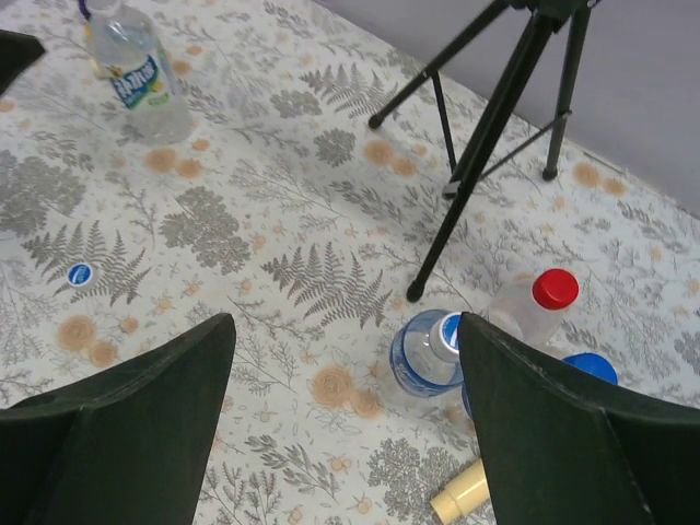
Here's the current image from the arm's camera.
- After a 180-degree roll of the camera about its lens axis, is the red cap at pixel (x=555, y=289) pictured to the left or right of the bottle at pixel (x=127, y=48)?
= left
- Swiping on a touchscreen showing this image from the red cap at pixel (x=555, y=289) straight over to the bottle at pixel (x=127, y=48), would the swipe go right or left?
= left
